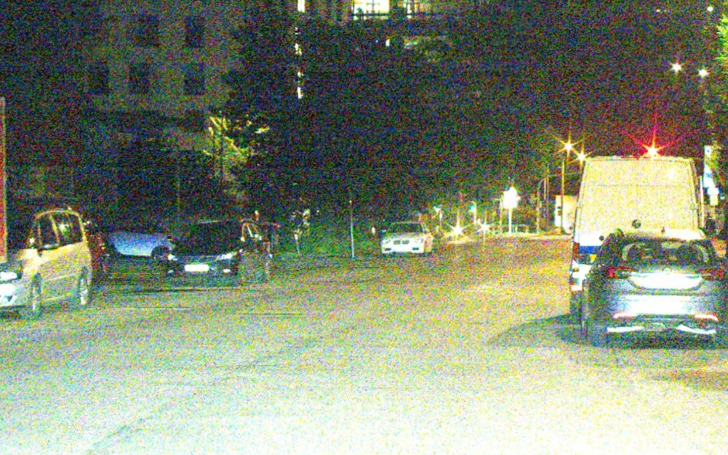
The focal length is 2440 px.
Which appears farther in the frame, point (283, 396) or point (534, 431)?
point (283, 396)

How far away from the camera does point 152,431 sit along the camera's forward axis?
17747 millimetres

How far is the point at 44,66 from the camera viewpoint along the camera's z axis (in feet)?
135

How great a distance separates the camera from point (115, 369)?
24.7m

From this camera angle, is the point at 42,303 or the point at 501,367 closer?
the point at 501,367

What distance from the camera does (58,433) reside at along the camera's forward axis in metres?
17.6

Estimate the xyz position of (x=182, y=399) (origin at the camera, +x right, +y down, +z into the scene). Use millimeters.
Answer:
(-1550, 1460, 20795)

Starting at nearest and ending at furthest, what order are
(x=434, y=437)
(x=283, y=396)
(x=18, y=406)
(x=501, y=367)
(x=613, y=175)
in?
(x=434, y=437) → (x=18, y=406) → (x=283, y=396) → (x=501, y=367) → (x=613, y=175)

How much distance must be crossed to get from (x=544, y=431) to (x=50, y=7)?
24888 mm

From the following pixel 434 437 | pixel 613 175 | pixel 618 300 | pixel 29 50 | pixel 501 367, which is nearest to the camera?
pixel 434 437

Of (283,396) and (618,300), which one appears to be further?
(618,300)

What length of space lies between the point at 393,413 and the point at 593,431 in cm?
212

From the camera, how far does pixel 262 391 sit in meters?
21.7

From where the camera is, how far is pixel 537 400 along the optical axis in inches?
834

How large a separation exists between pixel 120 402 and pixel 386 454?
488 centimetres

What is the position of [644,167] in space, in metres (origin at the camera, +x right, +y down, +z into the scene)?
(4.14, -0.87, 36.29)

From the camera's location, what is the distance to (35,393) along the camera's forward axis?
21.5 metres

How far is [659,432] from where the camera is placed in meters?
18.1

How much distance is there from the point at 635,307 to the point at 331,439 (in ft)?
43.6

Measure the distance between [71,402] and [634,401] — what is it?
4.87 metres

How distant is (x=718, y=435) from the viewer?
18198mm

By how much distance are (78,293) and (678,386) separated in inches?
668

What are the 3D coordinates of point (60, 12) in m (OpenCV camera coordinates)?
(-5.41, -3.81, 43.49)
